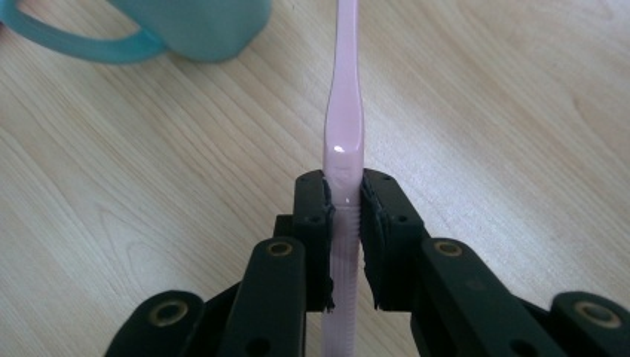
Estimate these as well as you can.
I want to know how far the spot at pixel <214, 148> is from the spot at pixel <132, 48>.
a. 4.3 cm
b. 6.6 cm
b. 6.6 cm
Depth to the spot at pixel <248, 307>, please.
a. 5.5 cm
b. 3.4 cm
a. 5.5 cm
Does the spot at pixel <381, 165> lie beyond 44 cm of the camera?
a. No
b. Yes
a. No
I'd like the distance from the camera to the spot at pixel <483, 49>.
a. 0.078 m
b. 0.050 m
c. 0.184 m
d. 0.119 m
c. 0.184 m
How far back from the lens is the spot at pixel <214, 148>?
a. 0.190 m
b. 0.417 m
a. 0.190 m
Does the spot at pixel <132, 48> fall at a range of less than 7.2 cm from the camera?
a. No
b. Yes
a. No
